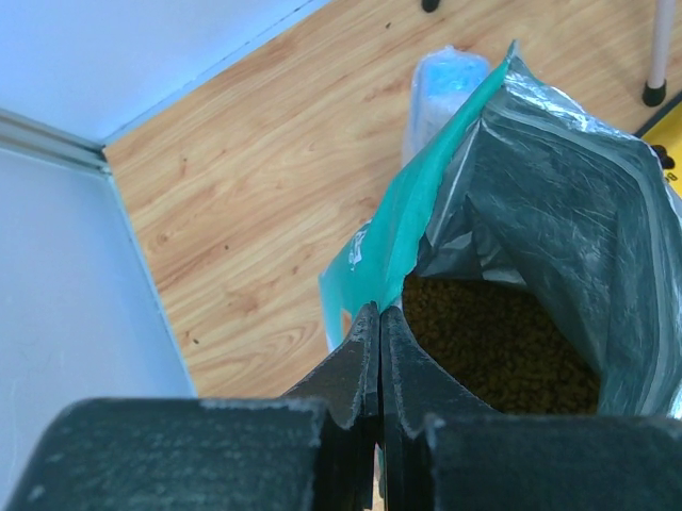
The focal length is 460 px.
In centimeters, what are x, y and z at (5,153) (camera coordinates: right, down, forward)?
(-37.5, -11.4, 55.3)

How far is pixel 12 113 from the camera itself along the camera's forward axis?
552mm

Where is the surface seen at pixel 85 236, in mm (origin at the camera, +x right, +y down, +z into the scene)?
(-308, -22, 589)

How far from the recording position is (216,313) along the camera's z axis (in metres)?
0.561

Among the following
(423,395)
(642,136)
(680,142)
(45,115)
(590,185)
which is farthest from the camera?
(45,115)

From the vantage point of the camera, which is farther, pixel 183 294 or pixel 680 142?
pixel 183 294

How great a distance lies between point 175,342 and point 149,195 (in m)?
0.188

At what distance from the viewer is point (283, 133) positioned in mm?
549

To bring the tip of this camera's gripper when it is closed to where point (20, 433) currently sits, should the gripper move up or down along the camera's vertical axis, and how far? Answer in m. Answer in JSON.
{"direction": "down", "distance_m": 0.134}

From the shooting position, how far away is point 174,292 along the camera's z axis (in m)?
0.583

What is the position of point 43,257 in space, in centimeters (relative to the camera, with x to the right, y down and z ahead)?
(-31.9, 0.2, 52.4)

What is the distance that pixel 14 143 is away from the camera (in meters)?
0.559

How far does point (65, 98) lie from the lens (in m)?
0.565

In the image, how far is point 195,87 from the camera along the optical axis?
59.5 cm

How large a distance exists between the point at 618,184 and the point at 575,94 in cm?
35.4

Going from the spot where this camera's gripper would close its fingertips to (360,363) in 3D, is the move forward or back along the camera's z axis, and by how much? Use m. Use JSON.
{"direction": "back", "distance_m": 0.053}

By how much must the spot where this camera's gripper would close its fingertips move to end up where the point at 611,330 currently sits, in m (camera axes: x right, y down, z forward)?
(0.088, 0.009, 0.015)

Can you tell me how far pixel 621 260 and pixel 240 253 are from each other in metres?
0.456

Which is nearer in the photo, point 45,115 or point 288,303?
point 288,303

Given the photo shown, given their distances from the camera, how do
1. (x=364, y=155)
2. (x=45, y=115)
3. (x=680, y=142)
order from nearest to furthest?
1. (x=680, y=142)
2. (x=364, y=155)
3. (x=45, y=115)

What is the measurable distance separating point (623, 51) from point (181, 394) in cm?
62.0

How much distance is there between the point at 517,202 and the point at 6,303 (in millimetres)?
483

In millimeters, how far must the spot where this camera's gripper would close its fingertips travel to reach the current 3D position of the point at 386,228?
29

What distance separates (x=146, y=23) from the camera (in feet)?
1.686

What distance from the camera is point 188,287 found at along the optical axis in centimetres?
57.7

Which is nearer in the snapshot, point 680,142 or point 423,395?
point 423,395

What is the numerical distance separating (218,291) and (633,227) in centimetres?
48.3
